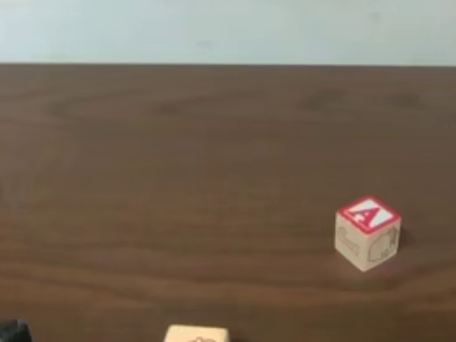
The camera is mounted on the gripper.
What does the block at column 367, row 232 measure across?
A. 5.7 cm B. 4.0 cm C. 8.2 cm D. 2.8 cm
B
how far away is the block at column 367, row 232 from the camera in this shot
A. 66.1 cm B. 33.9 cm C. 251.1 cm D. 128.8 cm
B
